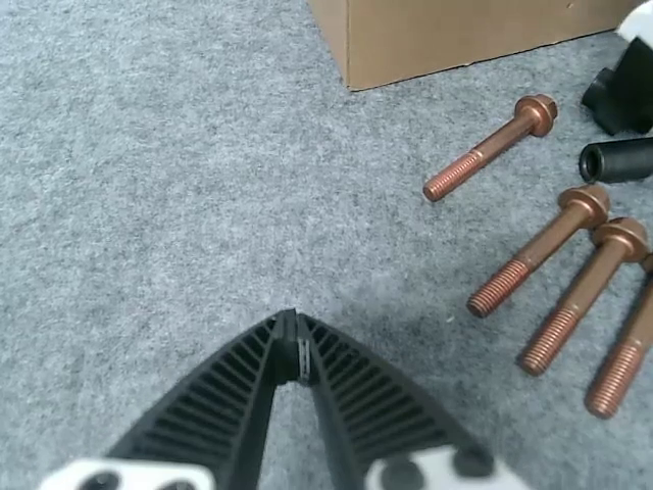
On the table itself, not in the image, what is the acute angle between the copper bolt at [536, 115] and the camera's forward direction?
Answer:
About 61°.
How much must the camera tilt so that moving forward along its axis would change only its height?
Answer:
About 29°.
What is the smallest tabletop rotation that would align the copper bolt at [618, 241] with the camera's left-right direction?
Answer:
About 42°.
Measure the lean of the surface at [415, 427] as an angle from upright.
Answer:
About 46°.
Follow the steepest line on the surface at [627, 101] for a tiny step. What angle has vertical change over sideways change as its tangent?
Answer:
About 82°.
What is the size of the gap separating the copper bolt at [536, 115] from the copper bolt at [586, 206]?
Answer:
About 0.030 metres.
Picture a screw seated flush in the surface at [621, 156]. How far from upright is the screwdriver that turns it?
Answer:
About 6°.
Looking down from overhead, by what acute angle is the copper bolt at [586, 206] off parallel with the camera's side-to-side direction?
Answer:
About 36°.
